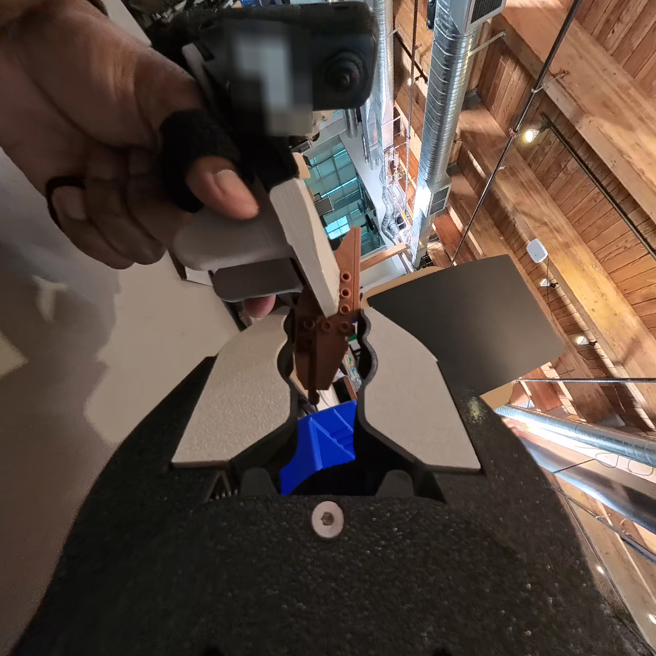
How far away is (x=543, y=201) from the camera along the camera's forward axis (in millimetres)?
3200

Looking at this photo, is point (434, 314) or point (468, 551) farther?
point (434, 314)

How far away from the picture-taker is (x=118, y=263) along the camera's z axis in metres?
0.148

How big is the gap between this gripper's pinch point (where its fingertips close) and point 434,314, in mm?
538

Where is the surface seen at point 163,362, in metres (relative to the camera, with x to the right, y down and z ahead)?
(-0.123, 0.026, 0.205)

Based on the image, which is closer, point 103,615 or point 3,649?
point 103,615

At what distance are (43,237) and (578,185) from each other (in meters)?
4.059

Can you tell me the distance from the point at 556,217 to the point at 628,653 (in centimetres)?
422.4

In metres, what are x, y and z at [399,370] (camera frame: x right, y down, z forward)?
(0.023, 0.014, 0.090)

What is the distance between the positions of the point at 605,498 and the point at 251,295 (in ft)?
15.010

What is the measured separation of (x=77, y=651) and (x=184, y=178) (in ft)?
0.411

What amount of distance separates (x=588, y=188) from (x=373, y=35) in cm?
383.6

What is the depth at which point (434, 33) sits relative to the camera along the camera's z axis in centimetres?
252.9

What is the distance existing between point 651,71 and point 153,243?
3414 mm

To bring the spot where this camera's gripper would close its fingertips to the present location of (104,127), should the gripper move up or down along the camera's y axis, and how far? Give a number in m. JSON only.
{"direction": "up", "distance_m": 0.076}

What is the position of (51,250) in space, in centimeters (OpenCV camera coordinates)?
(-16.2, -4.5, 16.1)

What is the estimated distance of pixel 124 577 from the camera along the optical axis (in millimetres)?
42

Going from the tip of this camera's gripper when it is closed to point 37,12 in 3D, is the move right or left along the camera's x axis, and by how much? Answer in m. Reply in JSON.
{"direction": "left", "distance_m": 0.109}

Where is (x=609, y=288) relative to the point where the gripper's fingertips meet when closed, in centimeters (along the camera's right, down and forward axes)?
(296.1, -41.0, 274.8)

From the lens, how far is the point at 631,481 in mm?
2920

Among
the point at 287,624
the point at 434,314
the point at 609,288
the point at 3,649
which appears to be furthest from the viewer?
the point at 609,288

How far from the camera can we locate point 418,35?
12.685ft

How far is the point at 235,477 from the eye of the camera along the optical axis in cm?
6.3

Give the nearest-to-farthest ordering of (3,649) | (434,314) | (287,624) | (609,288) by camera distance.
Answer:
(287,624), (3,649), (434,314), (609,288)

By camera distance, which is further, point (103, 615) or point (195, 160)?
point (195, 160)

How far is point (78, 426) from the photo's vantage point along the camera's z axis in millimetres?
137

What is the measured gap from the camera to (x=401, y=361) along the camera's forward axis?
0.093m
